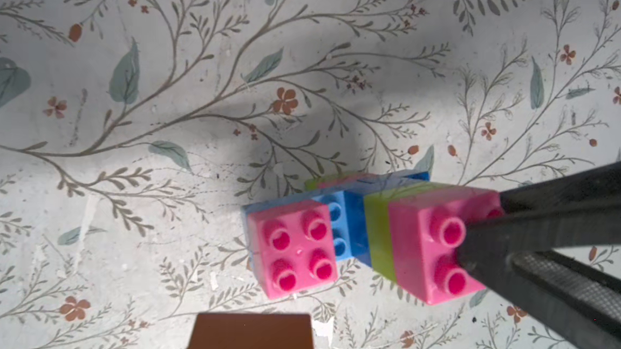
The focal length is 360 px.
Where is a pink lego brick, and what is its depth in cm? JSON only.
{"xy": [289, 231], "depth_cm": 14.3}
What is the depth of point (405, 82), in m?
0.24
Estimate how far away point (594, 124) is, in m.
0.29
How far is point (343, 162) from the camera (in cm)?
23.6
